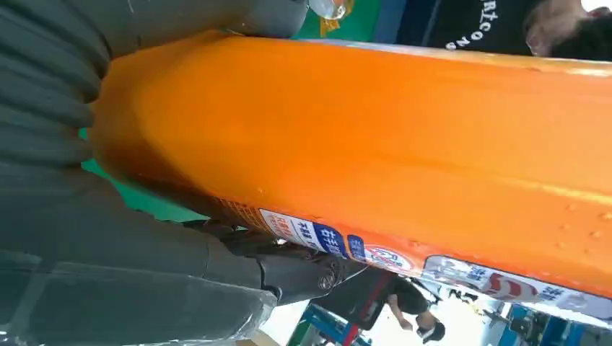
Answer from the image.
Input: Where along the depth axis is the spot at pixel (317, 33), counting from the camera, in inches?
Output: Looks like 20 inches.
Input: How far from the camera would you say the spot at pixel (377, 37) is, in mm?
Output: Maybe 720 millimeters.
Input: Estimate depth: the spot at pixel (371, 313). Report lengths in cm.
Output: Estimated at 159 centimeters.
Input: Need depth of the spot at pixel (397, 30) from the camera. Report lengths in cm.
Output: I'd say 73 centimeters.
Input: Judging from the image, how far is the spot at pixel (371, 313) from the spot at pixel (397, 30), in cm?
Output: Roughly 136 centimeters.
